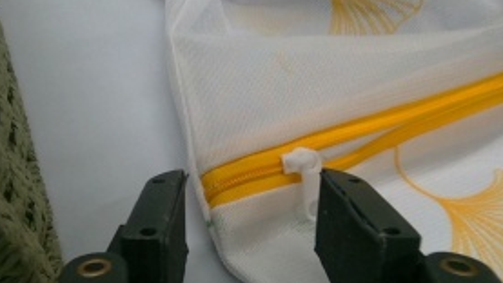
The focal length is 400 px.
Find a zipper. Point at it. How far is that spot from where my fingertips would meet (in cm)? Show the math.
Where the fingertips would meet: at (246, 205), depth: about 11.4 cm
Zipper: at (251, 175), depth: about 10.6 cm
Forward = object depth - fingertip depth = 10.6 - 11.4 = -0.8 cm
Right of the fingertips: about 0.1 cm
Down from the fingertips: about -0.9 cm
Straight-line distance = sqrt(forward^2 + right^2 + down^2) = sqrt((-0.8)^2 + 0.1^2 + (-0.9)^2) = 1.2 cm
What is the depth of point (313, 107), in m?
0.12
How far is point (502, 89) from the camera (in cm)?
15.2
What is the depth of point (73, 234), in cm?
12.4
